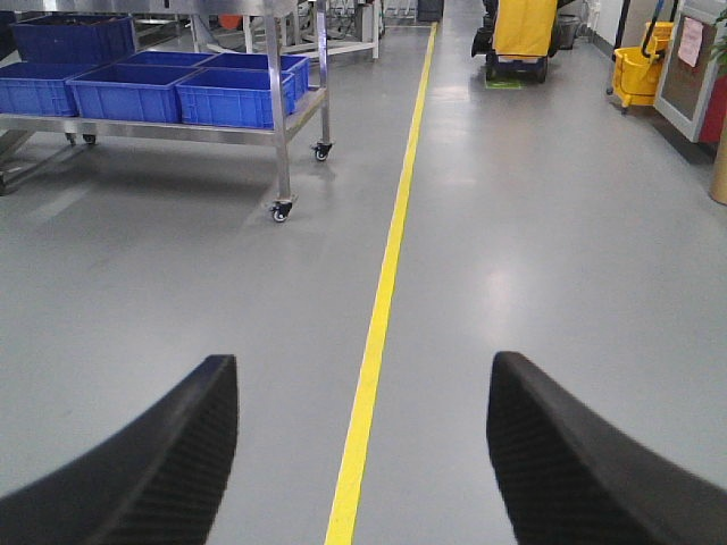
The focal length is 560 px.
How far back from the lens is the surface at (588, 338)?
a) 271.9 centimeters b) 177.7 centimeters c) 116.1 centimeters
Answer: b) 177.7 centimeters
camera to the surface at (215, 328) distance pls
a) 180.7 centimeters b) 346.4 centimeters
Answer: a) 180.7 centimeters
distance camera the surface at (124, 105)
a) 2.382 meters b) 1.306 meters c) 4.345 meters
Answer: a) 2.382 meters
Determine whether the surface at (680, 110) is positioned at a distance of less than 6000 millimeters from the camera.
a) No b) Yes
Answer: b) Yes
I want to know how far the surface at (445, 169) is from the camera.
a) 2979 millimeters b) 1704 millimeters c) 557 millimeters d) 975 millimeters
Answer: a) 2979 millimeters
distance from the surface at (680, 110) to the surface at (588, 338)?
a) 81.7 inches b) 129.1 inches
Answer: a) 81.7 inches
